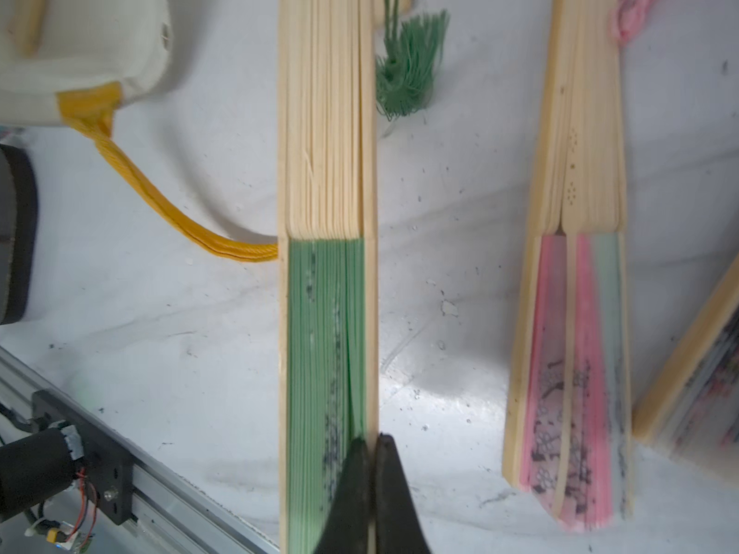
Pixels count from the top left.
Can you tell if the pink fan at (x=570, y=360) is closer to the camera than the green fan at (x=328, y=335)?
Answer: No
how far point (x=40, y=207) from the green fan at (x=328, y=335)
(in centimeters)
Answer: Estimated: 46.5 cm.
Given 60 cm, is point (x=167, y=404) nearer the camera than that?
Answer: Yes
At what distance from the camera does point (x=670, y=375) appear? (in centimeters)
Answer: Point (x=670, y=375) sits about 11.8 cm away.
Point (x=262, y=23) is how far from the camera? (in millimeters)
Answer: It's 202 mm away.
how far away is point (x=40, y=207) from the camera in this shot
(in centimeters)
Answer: I'd estimate 36.2 cm.
